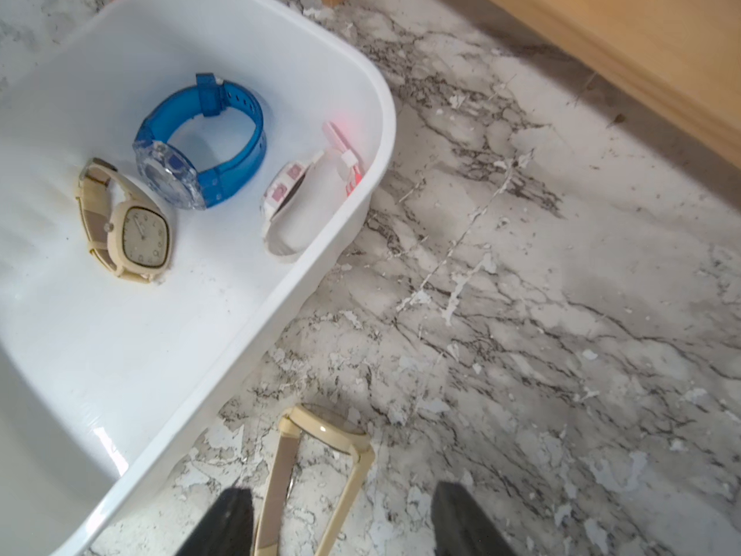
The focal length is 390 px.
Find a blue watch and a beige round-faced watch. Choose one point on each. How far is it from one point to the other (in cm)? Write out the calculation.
Blue watch: at (186, 187), depth ≈ 20.1 cm
Beige round-faced watch: at (128, 233), depth ≈ 19.5 cm
Gap across the image ≈ 3.5 cm
Depth gap = 20.1 − 19.5 = 0.6 cm
Straight-line distance = √(gap across the image² + depth gap²) = √(3.5² + 0.6²) = 3.6 cm
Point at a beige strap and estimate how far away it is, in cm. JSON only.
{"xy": [299, 420], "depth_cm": 16.6}
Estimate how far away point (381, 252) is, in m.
0.215
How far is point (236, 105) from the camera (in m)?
0.238
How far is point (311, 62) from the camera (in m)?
0.189
